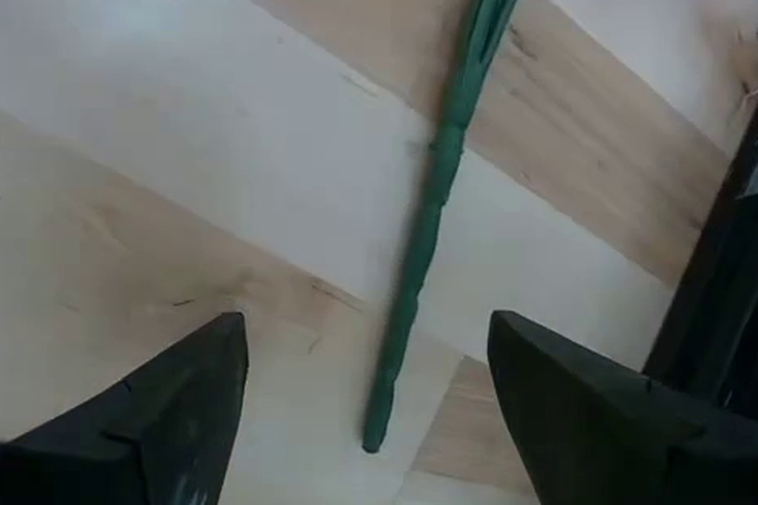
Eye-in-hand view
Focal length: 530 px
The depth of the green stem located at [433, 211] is twelve centimetres.
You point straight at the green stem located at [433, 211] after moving two centimetres right and two centimetres up.
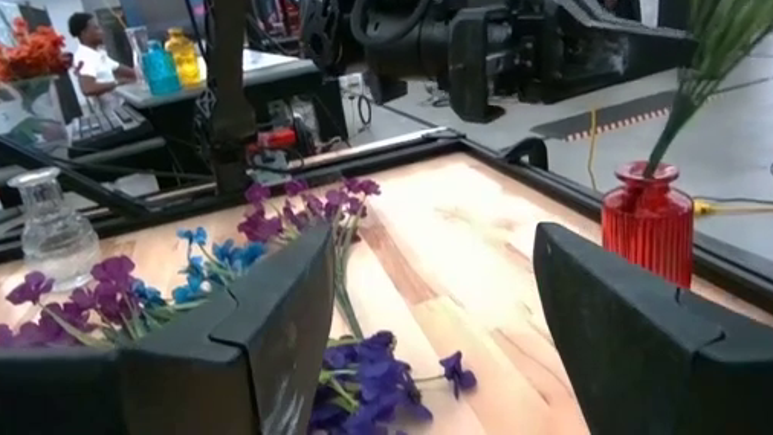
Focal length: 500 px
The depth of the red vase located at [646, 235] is twenty-nine centimetres.
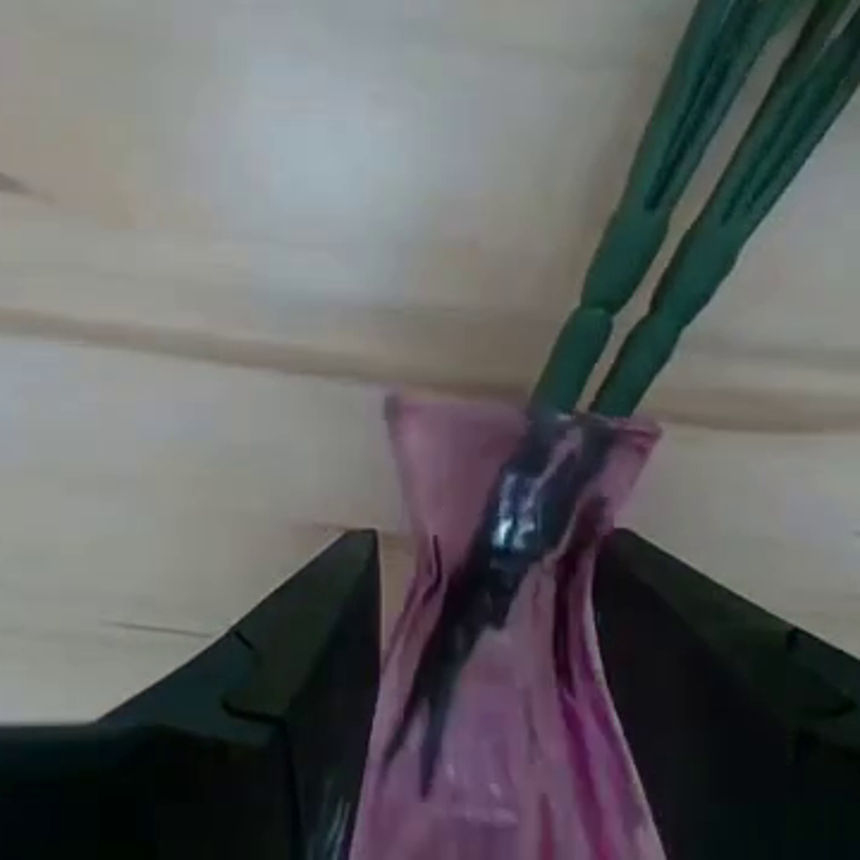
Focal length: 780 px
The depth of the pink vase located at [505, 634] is twelve centimetres.
